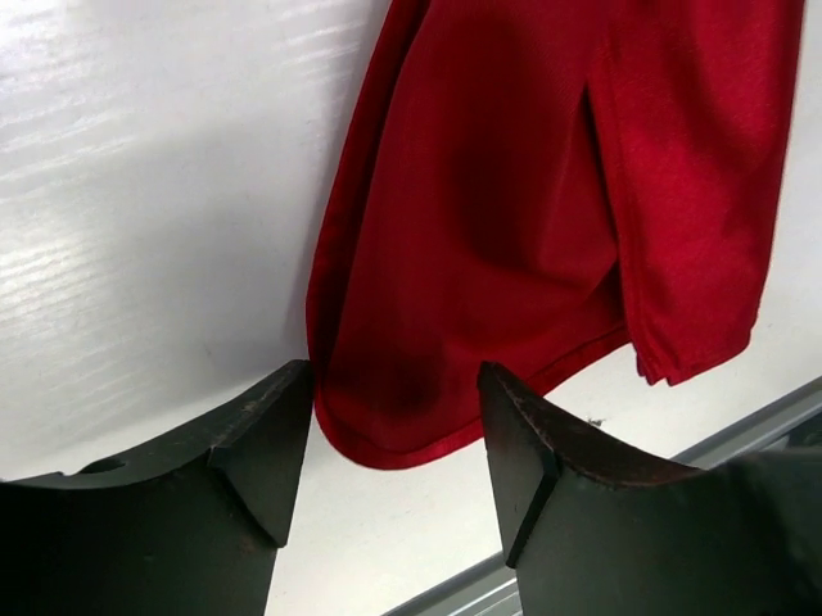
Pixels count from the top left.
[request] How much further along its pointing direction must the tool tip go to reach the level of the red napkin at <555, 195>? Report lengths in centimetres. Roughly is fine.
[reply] 4 centimetres.
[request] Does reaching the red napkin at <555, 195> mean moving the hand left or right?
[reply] Right.
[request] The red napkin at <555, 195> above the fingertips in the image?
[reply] Yes.
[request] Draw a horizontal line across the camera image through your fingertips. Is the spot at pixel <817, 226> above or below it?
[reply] Above.
